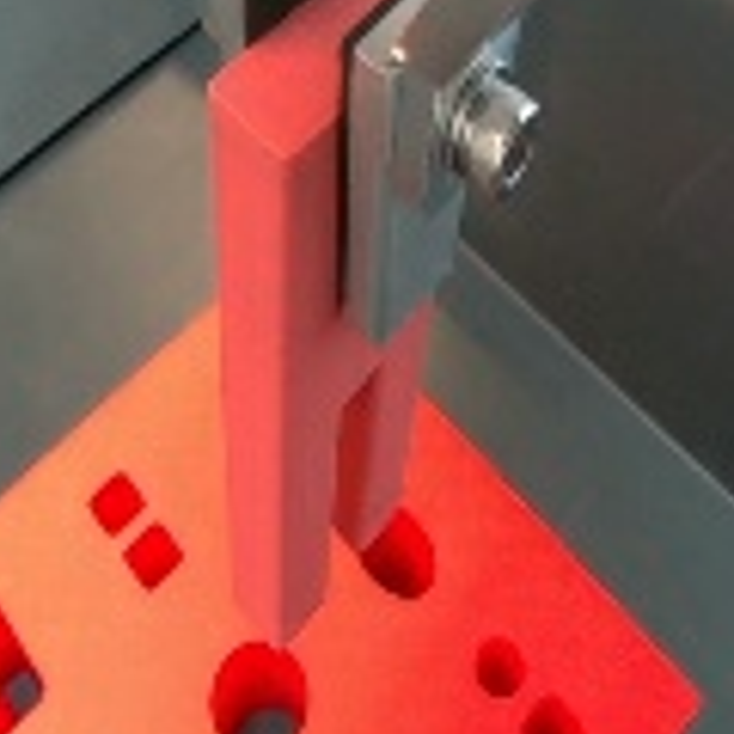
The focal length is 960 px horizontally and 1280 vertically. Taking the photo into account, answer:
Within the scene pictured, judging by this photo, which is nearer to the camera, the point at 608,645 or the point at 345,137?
the point at 345,137

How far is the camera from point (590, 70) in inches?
16.90

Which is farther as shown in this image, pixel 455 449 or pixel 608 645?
pixel 455 449

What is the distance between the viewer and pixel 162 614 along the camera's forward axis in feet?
1.167

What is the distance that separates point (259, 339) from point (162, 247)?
38.2 centimetres

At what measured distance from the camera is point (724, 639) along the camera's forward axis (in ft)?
1.351

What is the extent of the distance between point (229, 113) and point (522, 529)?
27.7 cm

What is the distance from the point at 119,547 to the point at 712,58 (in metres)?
0.274

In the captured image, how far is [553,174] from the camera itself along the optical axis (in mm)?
459

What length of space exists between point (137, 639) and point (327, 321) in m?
0.237

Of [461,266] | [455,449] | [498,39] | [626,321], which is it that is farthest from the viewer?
[461,266]

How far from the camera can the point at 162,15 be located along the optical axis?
22.49 inches

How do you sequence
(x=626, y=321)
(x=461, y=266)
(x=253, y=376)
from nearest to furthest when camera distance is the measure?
(x=253, y=376)
(x=626, y=321)
(x=461, y=266)

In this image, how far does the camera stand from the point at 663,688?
348mm

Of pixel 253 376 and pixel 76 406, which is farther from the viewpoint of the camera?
pixel 76 406

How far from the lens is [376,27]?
121mm

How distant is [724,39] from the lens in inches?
15.17

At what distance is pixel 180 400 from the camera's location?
15.82 inches

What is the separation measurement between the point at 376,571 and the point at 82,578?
123mm

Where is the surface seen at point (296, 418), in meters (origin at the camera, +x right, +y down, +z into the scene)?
(-0.011, 0.006, 0.149)

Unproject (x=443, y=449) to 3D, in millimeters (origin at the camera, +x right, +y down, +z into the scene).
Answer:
(30, 26, 392)

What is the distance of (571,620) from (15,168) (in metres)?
0.358

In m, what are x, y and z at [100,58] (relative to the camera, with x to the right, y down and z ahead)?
(-0.156, -0.135, 0.551)
